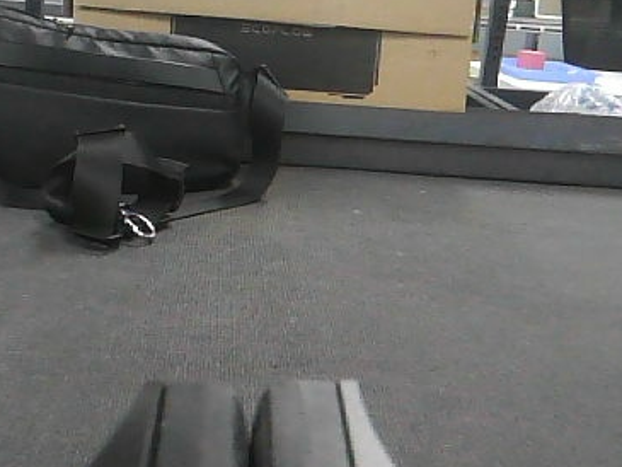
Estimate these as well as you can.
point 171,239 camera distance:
69.2 cm
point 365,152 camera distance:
96.2 cm
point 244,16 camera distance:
92.0 cm
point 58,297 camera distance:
56.6 cm
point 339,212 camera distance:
81.2 cm
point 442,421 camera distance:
45.7 cm
